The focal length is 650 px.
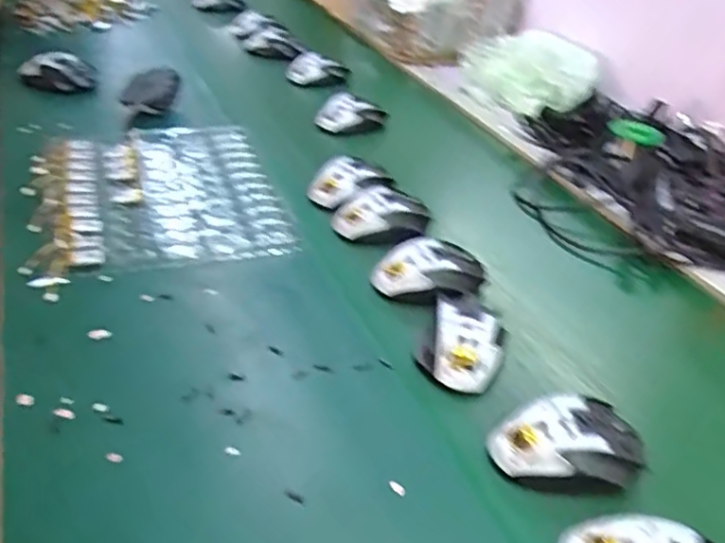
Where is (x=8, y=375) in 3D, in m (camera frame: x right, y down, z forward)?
(-0.271, 0.079, 0.495)

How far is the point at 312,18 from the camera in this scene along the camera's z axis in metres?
1.756

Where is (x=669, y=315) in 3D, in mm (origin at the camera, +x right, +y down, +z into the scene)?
(396, 57, 833)

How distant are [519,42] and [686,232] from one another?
56.7cm

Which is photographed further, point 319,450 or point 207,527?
point 319,450

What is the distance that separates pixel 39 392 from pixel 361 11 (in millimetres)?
1095

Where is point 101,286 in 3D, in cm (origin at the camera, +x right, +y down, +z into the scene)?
(-24.4, 1.4, 60.4)

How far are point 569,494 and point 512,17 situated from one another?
3.677ft

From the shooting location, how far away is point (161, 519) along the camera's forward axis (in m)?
0.422

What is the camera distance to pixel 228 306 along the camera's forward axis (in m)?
0.601

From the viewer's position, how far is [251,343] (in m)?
0.565

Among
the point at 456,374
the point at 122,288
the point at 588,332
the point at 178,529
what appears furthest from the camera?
the point at 588,332

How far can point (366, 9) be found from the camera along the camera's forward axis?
52.34 inches

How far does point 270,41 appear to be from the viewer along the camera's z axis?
122.4cm

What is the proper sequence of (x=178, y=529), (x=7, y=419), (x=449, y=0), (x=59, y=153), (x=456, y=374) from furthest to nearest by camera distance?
(x=449, y=0)
(x=59, y=153)
(x=456, y=374)
(x=7, y=419)
(x=178, y=529)

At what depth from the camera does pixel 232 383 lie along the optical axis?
52.1 cm

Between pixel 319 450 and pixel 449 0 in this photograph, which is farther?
pixel 449 0

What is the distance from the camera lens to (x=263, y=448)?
46.9cm

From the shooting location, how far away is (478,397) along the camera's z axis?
0.545 meters

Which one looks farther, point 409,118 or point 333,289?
point 409,118

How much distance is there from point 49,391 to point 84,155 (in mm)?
394

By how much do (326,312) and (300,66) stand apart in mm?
636

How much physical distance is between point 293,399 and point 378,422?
7.0cm
